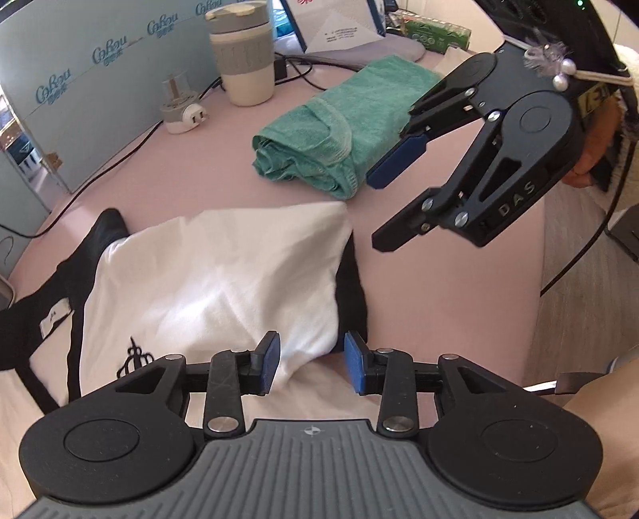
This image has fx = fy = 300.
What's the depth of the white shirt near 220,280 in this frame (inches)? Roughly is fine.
8 in
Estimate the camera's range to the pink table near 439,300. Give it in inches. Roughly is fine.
8 in
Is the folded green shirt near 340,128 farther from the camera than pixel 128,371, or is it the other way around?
The folded green shirt near 340,128
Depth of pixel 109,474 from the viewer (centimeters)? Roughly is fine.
4 cm
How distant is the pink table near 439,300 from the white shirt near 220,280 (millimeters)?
160 mm
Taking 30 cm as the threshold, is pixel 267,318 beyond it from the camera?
No
